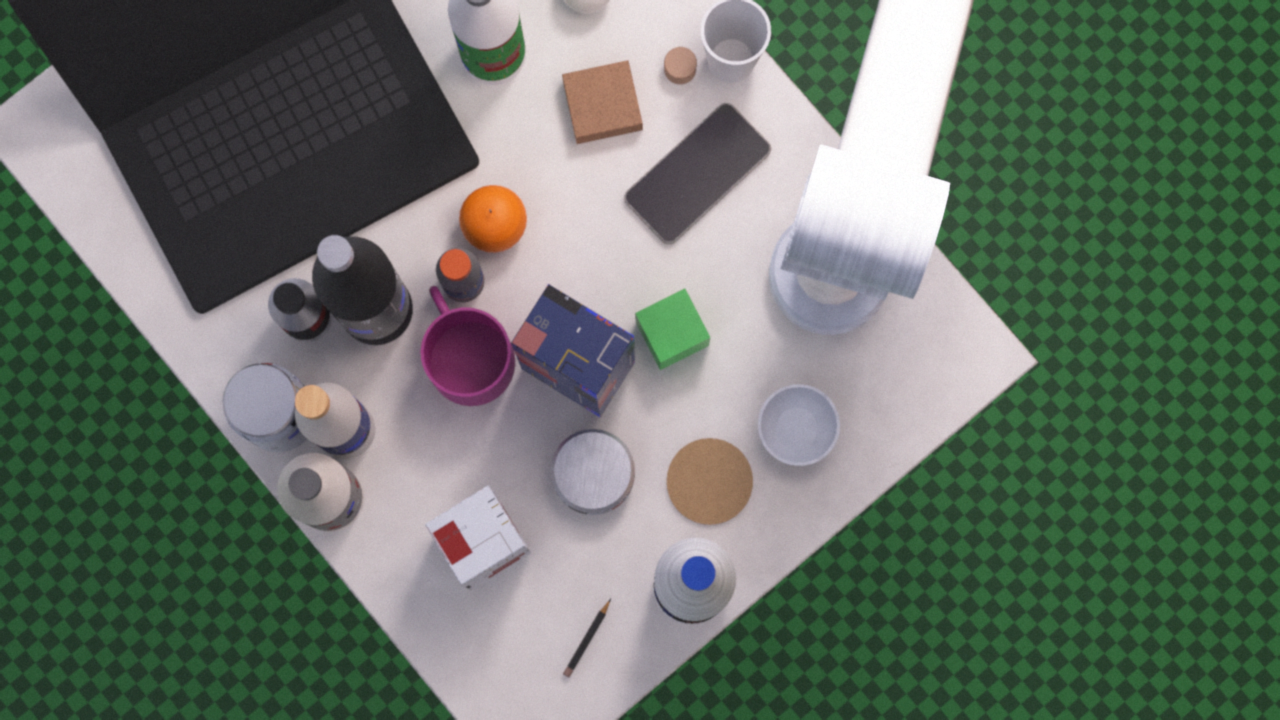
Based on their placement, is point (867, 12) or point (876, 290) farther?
point (867, 12)

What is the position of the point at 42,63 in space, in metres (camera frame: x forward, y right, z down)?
(3.081, -0.868, -0.431)

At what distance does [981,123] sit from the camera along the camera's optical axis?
3.06 metres

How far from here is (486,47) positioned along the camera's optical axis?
6.871 ft

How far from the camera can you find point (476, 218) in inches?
84.40

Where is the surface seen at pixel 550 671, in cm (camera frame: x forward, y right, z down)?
(213.8, -9.0, 31.4)

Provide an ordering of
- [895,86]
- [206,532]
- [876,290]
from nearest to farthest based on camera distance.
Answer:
[895,86] < [876,290] < [206,532]

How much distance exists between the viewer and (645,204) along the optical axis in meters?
2.20

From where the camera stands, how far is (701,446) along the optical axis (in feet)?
7.11

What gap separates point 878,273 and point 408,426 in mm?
712

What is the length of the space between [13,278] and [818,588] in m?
1.23

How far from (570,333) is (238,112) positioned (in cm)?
46.8

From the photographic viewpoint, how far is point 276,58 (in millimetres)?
2218

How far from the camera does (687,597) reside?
1.92 metres

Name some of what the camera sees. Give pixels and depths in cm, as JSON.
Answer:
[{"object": "bottle", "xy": [334, 420], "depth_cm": 200.1}, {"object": "cube", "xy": [672, 329], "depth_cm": 213.1}]

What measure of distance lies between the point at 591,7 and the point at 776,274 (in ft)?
1.11

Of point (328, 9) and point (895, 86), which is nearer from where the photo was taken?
point (895, 86)

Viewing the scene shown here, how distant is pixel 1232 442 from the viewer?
3.00 metres
